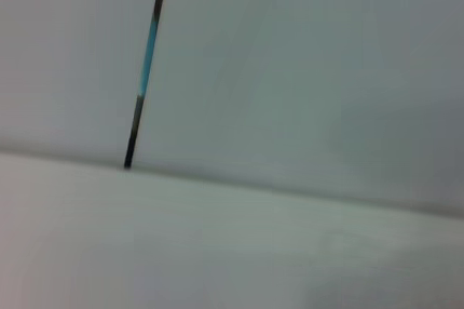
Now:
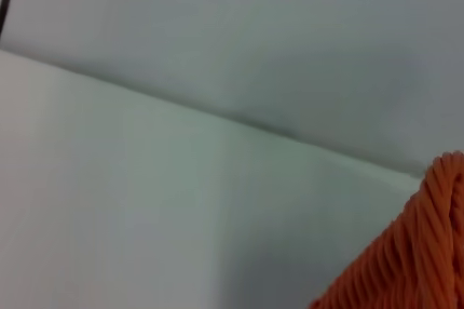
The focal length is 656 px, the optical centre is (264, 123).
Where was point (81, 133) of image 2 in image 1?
[209, 234]
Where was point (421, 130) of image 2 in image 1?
out of view
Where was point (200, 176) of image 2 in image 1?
[318, 259]
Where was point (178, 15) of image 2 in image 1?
[279, 118]
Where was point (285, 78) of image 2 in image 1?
[383, 157]
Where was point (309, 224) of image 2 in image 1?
[428, 293]
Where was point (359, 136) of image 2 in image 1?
out of view
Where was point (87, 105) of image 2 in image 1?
[211, 207]
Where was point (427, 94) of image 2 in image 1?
out of view
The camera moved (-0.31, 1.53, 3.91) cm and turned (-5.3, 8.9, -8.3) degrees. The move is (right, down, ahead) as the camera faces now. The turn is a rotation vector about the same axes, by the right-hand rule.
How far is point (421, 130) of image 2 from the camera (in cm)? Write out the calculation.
In image 1: out of view, so can't triangulate
Depth by eye ≈ 41.7 cm
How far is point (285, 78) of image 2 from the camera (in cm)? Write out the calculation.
In image 1: (383, 157)
Lens distortion: small
Corrected for the turn = (383, 157) rotated by (5.3, -8.9, 8.3) degrees = (278, 106)
Disparity in y = 106 - 78 = 28 px
Pixels from centre = 106 - 123 = -17 px
Depth = (focal length × move down - pixels from centre × move ahead) / disparity = (656 × 1.53 - (-17) × 3.91) / 28 = (1003.68 - (-66.47)) / 28 = 1070.15 / 28 = 38.2 cm
